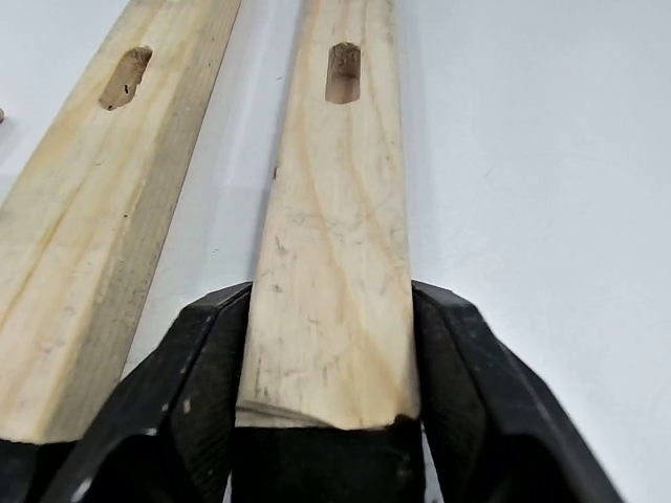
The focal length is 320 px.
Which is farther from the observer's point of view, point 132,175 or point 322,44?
point 322,44

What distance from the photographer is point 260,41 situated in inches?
5.83

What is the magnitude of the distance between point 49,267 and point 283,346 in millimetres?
59

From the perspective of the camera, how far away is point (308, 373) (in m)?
0.07

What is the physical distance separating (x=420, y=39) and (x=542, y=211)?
0.10 metres

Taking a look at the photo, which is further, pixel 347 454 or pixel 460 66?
pixel 460 66

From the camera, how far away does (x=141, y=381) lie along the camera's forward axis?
0.190 feet

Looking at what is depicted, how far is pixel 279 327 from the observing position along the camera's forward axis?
2.90 inches

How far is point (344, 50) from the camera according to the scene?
0.373 feet

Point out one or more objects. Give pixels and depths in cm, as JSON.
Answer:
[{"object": "outer leg", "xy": [333, 240], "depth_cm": 8.2}]

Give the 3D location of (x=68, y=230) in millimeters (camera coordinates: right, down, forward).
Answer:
(-67, -10, 81)

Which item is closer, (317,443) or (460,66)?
(317,443)

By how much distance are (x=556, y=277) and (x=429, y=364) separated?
57mm

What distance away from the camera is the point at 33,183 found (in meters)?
0.09

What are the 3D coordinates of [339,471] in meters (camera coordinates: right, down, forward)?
(0.001, 0.040, 0.064)

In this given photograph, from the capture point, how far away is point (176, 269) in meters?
0.10

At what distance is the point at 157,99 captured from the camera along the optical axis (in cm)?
10.2
